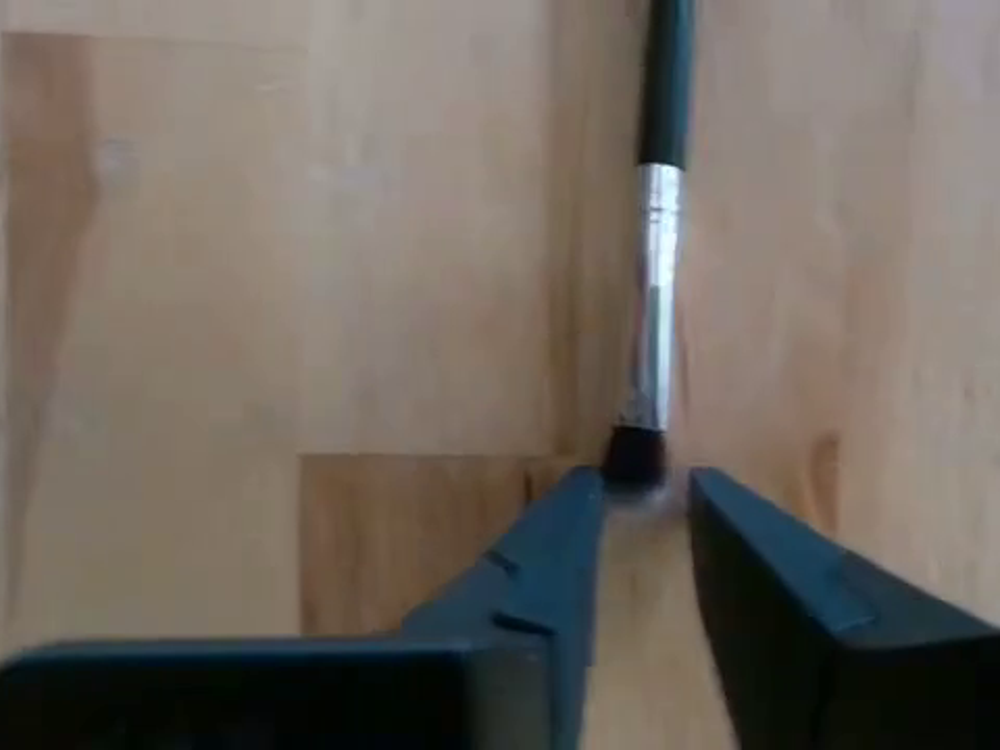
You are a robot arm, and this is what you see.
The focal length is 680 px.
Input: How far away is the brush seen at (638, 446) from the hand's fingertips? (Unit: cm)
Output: 1.0
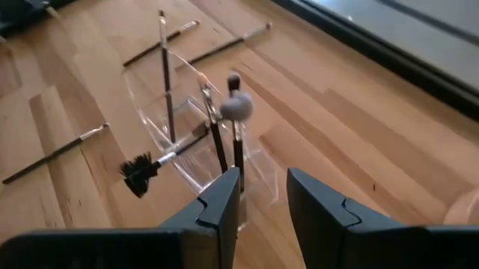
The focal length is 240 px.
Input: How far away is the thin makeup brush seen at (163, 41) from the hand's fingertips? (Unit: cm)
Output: 36.3
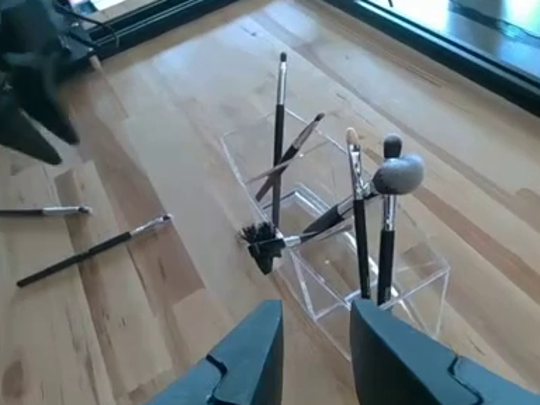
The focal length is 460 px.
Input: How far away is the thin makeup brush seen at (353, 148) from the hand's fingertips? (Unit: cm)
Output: 15.9
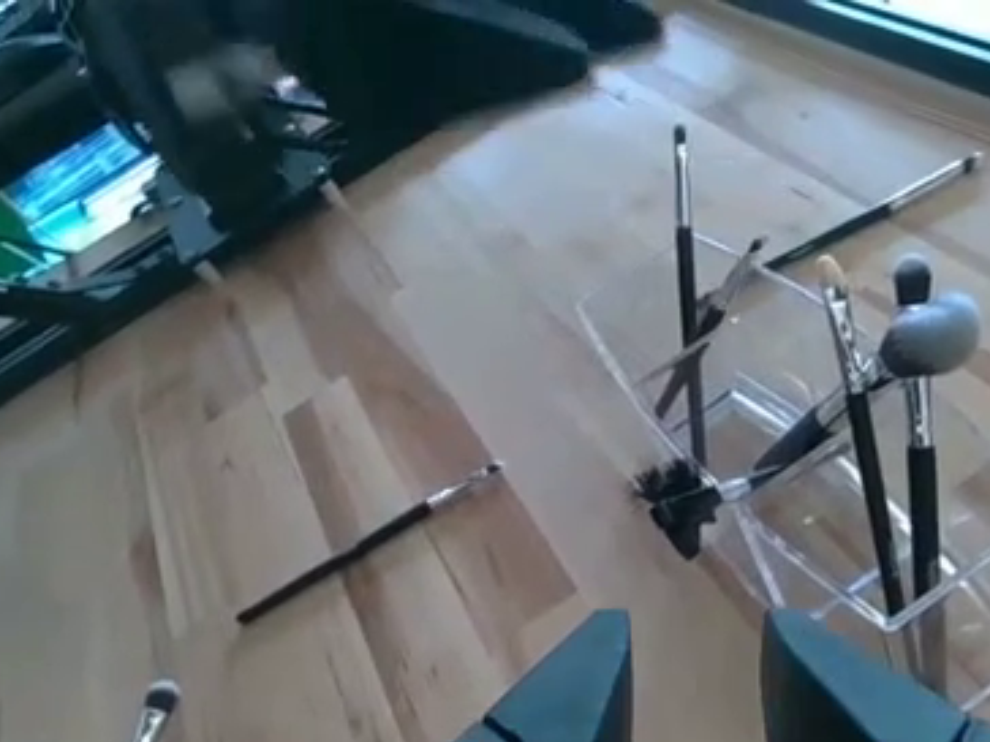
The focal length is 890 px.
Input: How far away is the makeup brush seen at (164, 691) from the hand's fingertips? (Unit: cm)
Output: 36.9
